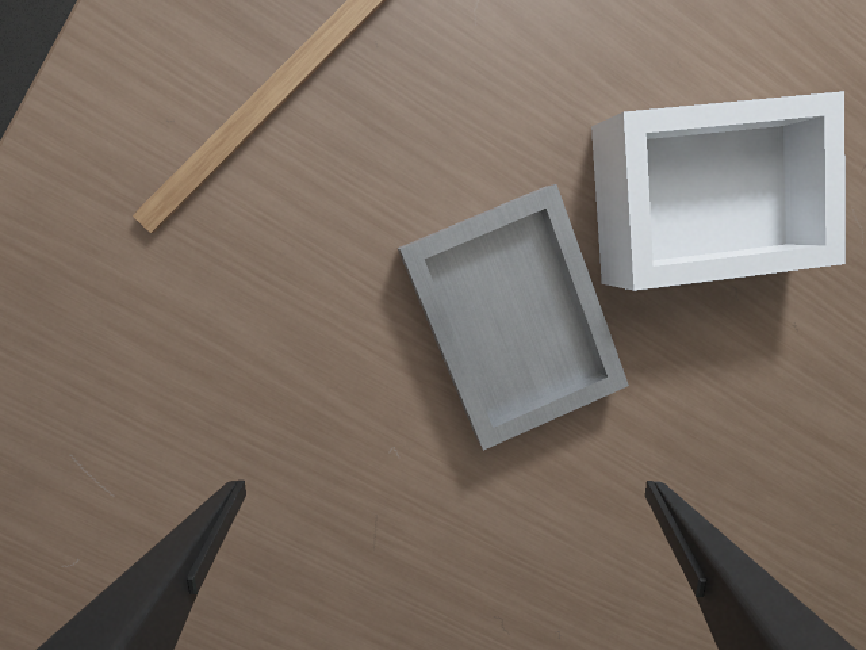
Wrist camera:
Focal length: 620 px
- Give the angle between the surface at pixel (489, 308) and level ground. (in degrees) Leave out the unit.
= 0
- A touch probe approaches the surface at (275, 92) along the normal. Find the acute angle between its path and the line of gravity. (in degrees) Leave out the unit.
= 1
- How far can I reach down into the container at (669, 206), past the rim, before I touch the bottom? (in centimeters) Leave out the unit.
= 2
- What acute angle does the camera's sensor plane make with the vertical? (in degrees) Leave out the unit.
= 79
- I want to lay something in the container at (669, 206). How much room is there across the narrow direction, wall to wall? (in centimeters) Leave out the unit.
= 5
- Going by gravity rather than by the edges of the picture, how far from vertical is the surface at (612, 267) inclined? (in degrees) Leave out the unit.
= 0
